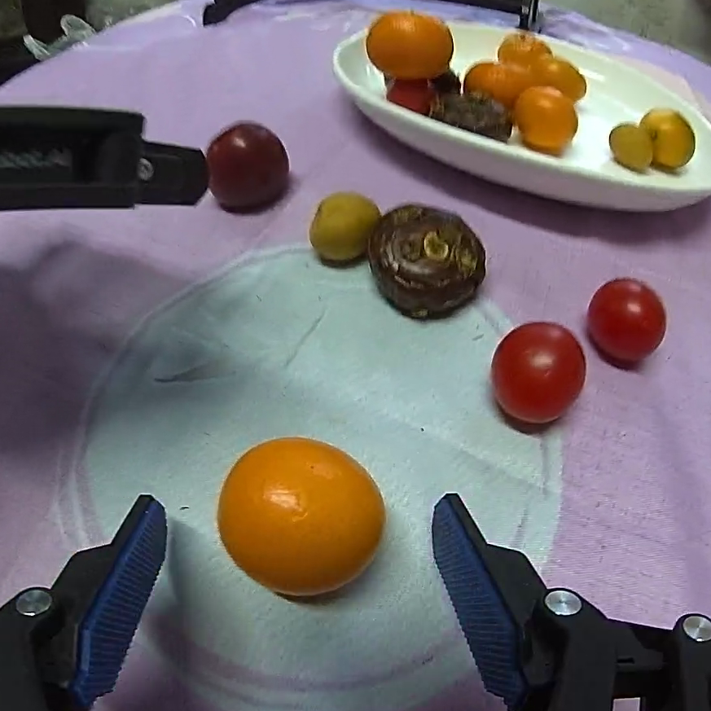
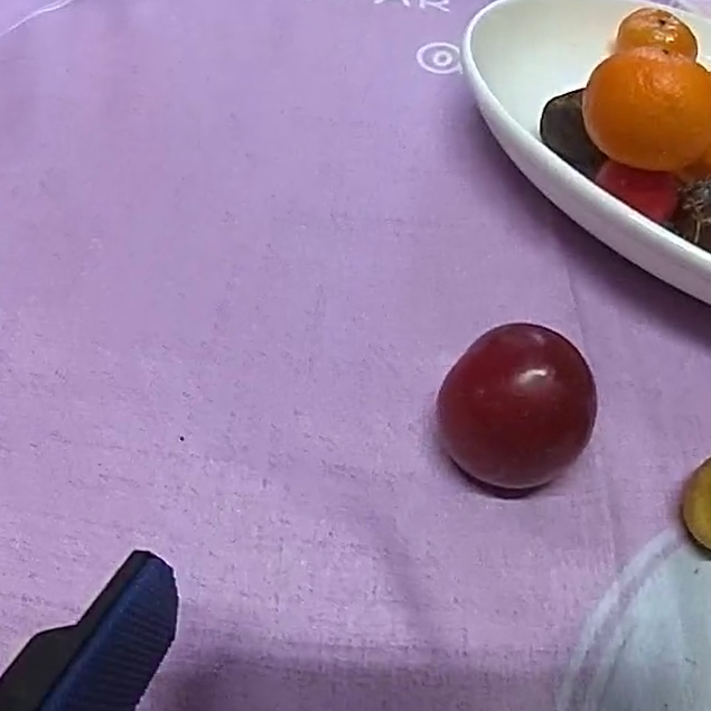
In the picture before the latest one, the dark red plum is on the left.
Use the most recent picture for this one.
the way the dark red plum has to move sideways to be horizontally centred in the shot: left.
